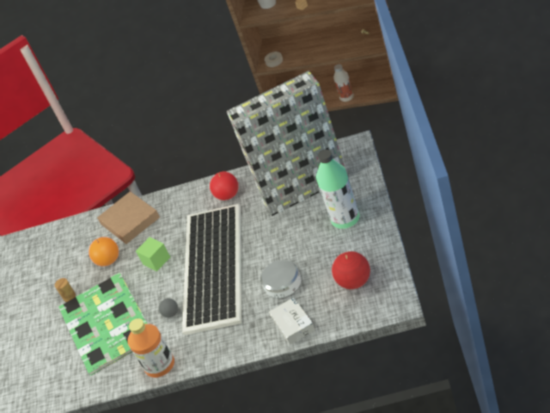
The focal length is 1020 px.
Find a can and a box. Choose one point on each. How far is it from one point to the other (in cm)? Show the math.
Can: at (280, 279), depth ~ 219.2 cm
Box: at (291, 321), depth ~ 211.2 cm
Gap across the image ~ 8.5 cm
Depth gap = 219.2 - 211.2 = 8.0 cm
Straight-line distance = sqrt(gap across the image**2 + depth gap**2) = sqrt(8.5**2 + 8.0**2) = 11.7 cm
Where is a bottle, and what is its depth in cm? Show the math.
Location: (150, 348)
Edge pixels: (134, 355), (164, 339)
Size in pixels = sqrt((164 - 134)**2 + (355 - 339)**2) = 34 px
Real size ~ 6.8 cm
Distance = focal length * real size / size in pixels = 1020 * 6.8 / 34 = 204.0 cm
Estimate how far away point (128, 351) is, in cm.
220.6
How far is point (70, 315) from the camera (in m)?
2.325
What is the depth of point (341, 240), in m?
2.271
